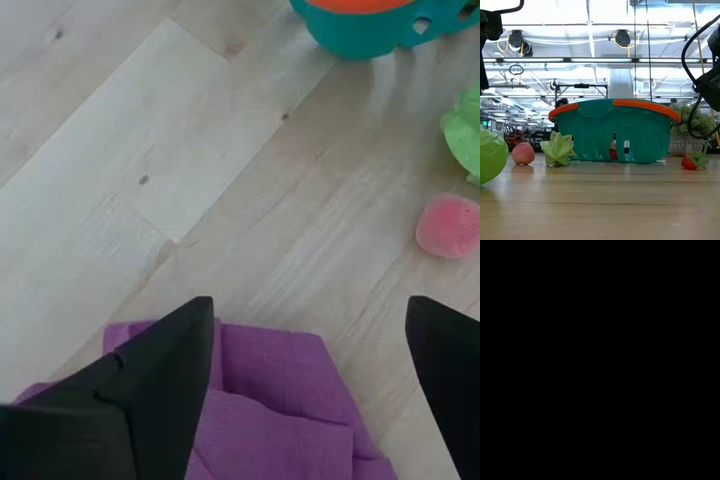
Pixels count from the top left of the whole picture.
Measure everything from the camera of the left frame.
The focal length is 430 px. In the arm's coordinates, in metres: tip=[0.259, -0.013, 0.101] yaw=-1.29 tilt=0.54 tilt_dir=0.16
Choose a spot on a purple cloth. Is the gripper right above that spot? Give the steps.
Purple cloth: pixel (245, 413)
Where the gripper would land: (281, 322)
Offset right in the picture: about -0.017 m
Offset up in the picture: about -0.035 m
Picture right, in the arm's axes = (cos(yaw), sin(yaw)) = (cos(-1.29), sin(-1.29)) = (0.277, -0.961)
Picture up, in the arm's axes = (-sin(yaw), cos(yaw)) = (0.961, 0.277)
Move = offset right * picture right + offset up * picture up = -0.017 * (0.277, -0.961) + (-0.035) * (0.961, 0.277) = (-0.038, 0.007) m
Target = tip + move = (0.259, -0.013) + (-0.038, 0.007) = (0.221, -0.006) m
Distance to move = sqrt((-0.038)^2 + 0.007^2) = 0.039 m
Lined up (within 0.02 m)? 0.039 >= 0.02, so no
